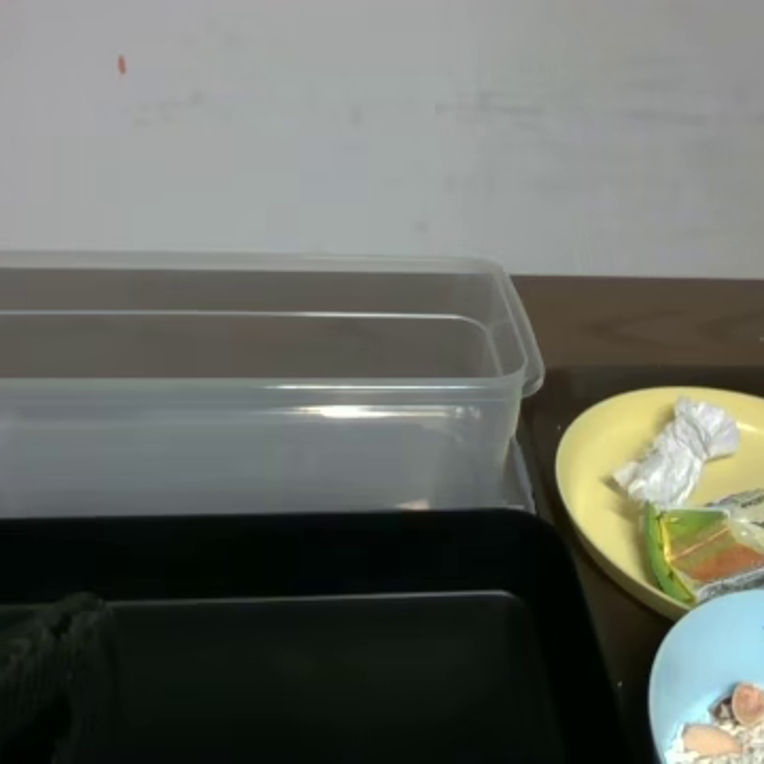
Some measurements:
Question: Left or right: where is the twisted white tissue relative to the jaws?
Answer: Right

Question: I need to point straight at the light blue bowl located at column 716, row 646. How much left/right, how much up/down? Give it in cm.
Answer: Right: 10.3 cm, down: 12.7 cm

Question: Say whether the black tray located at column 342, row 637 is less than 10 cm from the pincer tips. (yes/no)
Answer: No

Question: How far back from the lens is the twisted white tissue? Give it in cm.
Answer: 37.4 cm

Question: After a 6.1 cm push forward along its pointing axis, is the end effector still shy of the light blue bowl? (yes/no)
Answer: Yes

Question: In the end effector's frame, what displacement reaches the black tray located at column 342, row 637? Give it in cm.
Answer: Left: 4.0 cm, down: 14.7 cm, forward: 13.9 cm

